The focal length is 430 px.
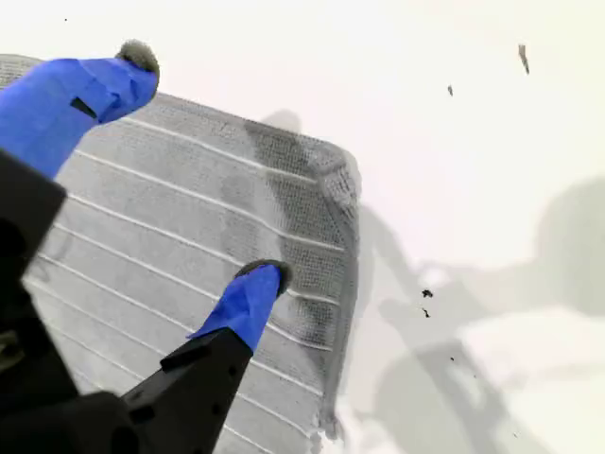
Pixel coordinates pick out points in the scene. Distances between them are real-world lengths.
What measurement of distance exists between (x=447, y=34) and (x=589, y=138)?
0.050m

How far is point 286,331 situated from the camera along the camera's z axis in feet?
0.634

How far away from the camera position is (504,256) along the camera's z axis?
0.140 metres

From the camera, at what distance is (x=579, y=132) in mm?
119

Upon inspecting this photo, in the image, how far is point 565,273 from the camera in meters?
0.133

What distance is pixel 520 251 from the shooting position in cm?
13.7

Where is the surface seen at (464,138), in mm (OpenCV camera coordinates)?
(50, -28, 134)

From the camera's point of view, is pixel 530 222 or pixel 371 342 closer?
pixel 530 222

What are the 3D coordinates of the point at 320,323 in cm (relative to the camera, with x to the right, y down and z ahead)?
(0.6, 4.1, 18.3)

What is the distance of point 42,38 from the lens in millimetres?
216

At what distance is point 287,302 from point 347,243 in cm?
4.2

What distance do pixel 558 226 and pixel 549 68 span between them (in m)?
0.046

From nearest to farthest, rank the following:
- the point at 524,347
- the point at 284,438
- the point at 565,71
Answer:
the point at 565,71 → the point at 524,347 → the point at 284,438

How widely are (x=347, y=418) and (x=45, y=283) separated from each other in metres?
0.200

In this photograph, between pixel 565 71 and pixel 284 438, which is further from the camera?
pixel 284 438

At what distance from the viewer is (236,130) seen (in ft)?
0.563

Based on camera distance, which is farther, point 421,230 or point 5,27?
point 5,27

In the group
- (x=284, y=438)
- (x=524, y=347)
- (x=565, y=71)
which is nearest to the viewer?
(x=565, y=71)

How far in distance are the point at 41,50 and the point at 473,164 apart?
0.218 metres

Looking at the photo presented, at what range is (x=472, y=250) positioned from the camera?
0.473ft

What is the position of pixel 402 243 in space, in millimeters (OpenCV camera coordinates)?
(35, 6, 155)

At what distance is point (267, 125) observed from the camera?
0.539ft

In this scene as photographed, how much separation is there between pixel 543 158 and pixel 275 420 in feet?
0.557
